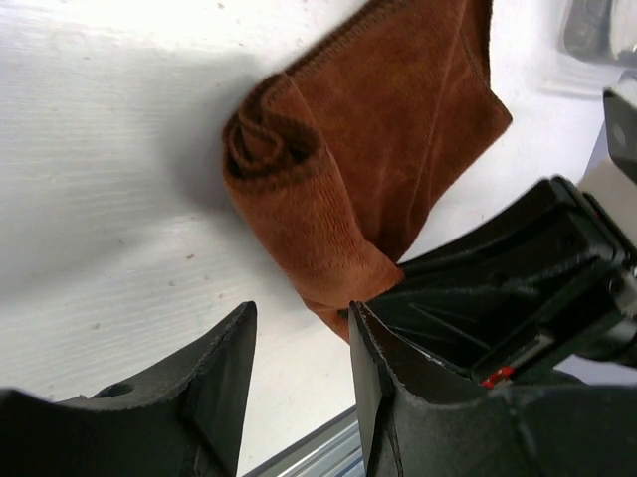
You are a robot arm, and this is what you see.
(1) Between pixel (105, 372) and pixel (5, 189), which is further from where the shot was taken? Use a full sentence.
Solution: Between pixel (5, 189) and pixel (105, 372), the object deeper in the scene is pixel (105, 372).
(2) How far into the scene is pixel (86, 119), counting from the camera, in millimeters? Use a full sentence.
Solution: The distance from the camera to pixel (86, 119) comes out to 140 millimeters.
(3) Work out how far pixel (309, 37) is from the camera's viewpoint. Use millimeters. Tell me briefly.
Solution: From the lens, pixel (309, 37) is about 188 millimeters away.
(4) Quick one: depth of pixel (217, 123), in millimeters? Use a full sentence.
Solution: The distance from the camera to pixel (217, 123) comes out to 173 millimeters.
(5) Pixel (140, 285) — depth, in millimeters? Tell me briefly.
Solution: Along the camera's viewing axis, pixel (140, 285) is 178 millimeters out.
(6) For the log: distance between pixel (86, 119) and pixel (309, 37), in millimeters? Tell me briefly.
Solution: The Euclidean distance from pixel (86, 119) to pixel (309, 37) measures 108 millimeters.
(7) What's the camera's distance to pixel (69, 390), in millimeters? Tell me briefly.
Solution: The z-distance from the camera to pixel (69, 390) is 173 millimeters.
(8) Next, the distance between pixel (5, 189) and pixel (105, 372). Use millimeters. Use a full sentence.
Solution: A straight line from pixel (5, 189) to pixel (105, 372) would be 94 millimeters long.
